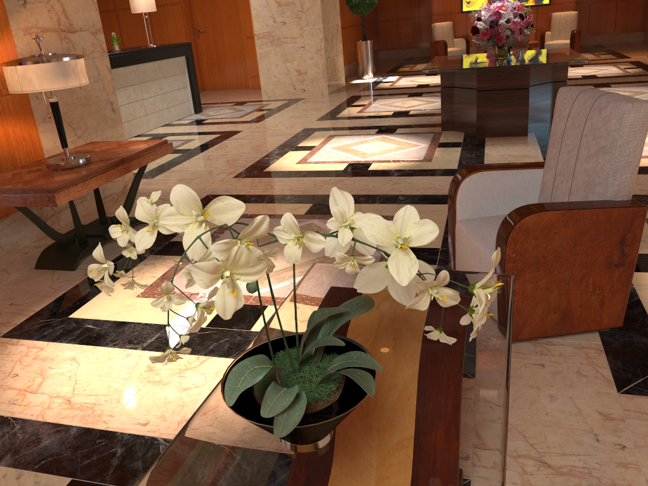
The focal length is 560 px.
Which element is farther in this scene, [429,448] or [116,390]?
[116,390]

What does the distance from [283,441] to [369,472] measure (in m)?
0.20

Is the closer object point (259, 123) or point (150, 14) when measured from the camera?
point (259, 123)

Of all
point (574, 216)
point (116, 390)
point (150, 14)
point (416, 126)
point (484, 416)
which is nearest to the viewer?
point (484, 416)

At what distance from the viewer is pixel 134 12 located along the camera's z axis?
8469 mm

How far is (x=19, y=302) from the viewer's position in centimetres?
316

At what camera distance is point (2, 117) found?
380 cm

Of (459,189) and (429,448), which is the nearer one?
(429,448)

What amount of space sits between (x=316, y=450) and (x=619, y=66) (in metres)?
11.2

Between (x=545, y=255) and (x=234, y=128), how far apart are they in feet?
20.2

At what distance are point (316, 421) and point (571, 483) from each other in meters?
0.94

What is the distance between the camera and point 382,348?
1.55 meters

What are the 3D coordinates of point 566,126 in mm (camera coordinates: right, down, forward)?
(1070, -416, 2472)

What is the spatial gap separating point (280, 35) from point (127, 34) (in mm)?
4248

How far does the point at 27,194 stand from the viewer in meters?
3.13

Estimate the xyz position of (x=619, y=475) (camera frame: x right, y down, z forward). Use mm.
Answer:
(885, 763, 1678)

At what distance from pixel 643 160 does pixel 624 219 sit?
2961 mm

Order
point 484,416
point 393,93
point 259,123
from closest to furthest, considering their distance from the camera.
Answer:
point 484,416, point 259,123, point 393,93

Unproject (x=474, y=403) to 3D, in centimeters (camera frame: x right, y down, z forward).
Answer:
(35, 43, 130)

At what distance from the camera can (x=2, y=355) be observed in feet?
8.67

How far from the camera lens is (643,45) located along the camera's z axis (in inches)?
533

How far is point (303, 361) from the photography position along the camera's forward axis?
4.03 feet

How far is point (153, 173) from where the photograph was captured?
576 centimetres
